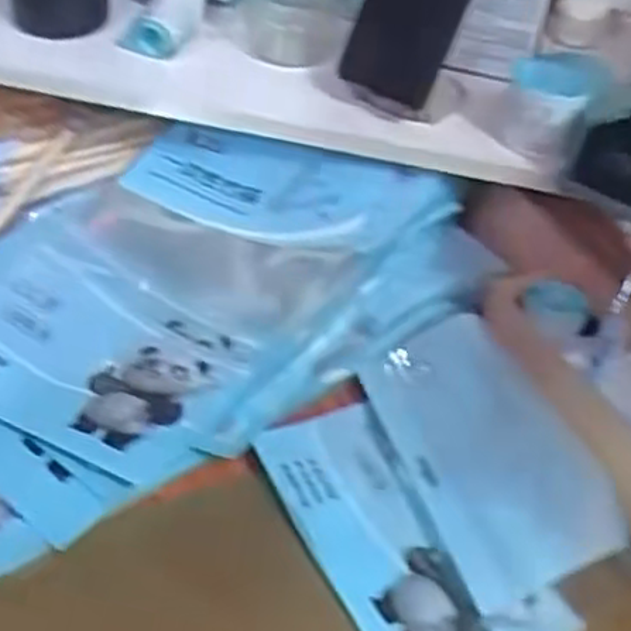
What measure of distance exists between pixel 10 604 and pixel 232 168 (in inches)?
14.20

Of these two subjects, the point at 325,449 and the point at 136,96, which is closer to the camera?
the point at 325,449

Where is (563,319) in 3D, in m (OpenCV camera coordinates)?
(0.175, 0.002, 0.651)

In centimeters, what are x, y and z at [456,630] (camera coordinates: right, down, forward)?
(7.9, 17.5, 52.8)

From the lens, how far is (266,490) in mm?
578

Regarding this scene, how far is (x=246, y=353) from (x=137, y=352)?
7.2cm

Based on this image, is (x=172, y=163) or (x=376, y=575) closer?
(x=376, y=575)

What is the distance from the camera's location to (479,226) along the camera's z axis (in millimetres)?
746

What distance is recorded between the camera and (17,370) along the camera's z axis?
0.59m

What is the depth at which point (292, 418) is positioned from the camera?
0.61 m

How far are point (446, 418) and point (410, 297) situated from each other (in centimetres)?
11.1

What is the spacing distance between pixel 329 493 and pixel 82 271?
235 millimetres

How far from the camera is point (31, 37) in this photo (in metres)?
0.73

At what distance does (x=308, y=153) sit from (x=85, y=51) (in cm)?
20.1

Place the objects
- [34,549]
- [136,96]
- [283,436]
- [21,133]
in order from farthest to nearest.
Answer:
[21,133] > [136,96] > [283,436] > [34,549]

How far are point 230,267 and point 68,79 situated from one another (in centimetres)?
19.7

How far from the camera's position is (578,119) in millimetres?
637

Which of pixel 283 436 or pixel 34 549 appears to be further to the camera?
pixel 283 436

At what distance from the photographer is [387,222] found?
0.69 meters

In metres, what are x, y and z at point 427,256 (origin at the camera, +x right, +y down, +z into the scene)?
(0.086, -0.046, 0.708)

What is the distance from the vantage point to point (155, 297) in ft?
2.16

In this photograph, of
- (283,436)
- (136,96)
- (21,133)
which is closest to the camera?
(283,436)

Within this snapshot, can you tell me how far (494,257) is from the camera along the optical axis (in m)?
0.74
